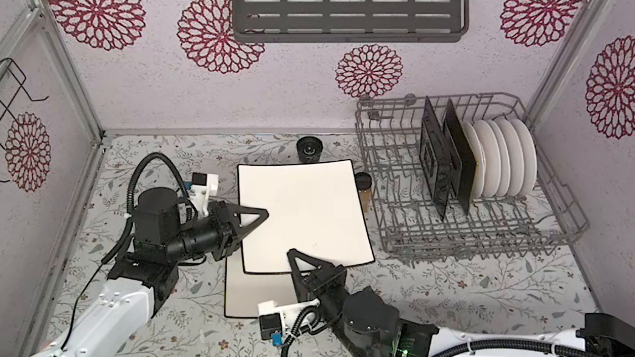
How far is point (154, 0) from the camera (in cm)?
99.0
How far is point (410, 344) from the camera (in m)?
0.61
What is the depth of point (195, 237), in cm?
70.2
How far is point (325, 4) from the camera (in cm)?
96.1
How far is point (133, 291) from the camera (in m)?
0.58
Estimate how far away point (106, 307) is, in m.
0.54
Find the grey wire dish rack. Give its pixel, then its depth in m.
(468, 176), 0.950 m
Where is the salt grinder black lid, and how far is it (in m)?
(306, 144), 1.044 m
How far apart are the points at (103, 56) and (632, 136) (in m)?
1.17
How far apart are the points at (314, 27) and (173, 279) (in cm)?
59.4
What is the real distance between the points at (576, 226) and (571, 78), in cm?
37.2
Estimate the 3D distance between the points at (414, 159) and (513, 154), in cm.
24.5
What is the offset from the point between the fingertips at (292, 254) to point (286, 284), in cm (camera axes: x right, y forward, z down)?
-0.9, -3.0, 4.3
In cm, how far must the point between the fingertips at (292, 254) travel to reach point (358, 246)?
11.0
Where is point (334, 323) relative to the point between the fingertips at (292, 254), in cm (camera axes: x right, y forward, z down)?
6.0, -10.2, 8.1
